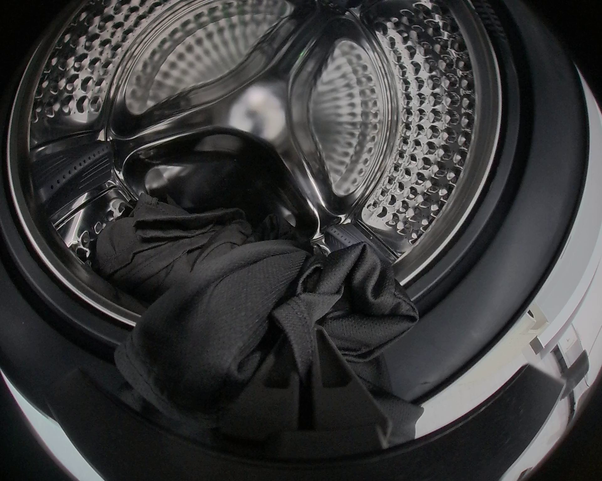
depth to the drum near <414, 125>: 0.207 metres.
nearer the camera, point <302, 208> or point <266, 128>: Point <266, 128>.
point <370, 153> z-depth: 0.287 metres.
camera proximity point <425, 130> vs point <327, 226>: Point <425, 130>.
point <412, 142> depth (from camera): 0.223 metres.
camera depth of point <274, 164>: 0.226 metres.
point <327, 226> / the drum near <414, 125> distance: 0.254 metres.
